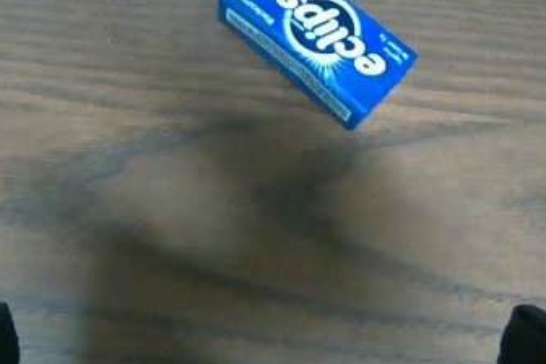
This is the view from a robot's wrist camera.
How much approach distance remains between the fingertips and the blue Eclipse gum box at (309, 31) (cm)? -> The approach depth from the fingertips to the blue Eclipse gum box at (309, 31) is about 13.7 cm.
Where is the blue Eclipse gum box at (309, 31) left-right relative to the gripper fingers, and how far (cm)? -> In the left-right direction, the blue Eclipse gum box at (309, 31) is displaced from the claw by 2.2 cm right.
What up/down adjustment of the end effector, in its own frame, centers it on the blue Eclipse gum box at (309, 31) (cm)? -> The up/down move of the end effector in its own frame that lines it up with the blue Eclipse gum box at (309, 31) is 2.1 cm up.
